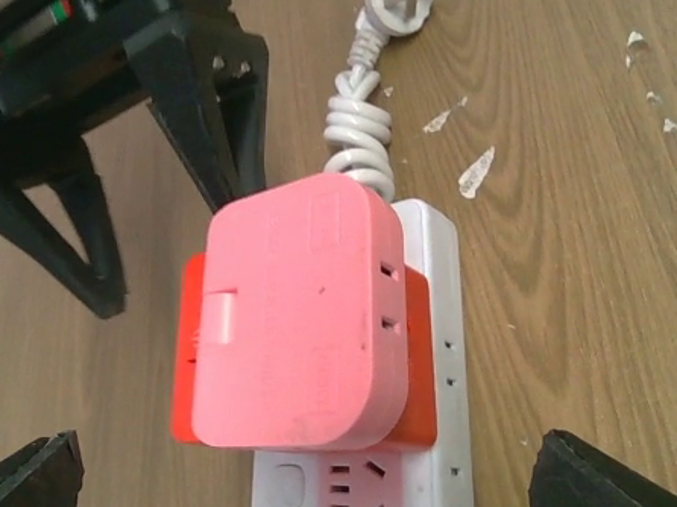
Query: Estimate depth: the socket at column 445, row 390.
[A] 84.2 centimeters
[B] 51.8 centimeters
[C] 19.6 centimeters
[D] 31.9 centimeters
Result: [C] 19.6 centimeters
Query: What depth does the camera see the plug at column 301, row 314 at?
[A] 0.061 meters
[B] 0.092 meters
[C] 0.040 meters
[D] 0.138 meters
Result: [D] 0.138 meters
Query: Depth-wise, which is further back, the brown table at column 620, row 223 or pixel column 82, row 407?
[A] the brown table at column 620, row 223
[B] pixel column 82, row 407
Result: [B] pixel column 82, row 407
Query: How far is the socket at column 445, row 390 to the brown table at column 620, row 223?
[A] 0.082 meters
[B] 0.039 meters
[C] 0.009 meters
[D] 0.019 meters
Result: [A] 0.082 meters
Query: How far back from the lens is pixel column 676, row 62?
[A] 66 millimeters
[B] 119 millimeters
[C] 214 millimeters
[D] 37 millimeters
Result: [C] 214 millimeters
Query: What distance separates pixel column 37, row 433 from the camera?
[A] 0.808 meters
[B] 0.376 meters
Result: [B] 0.376 meters
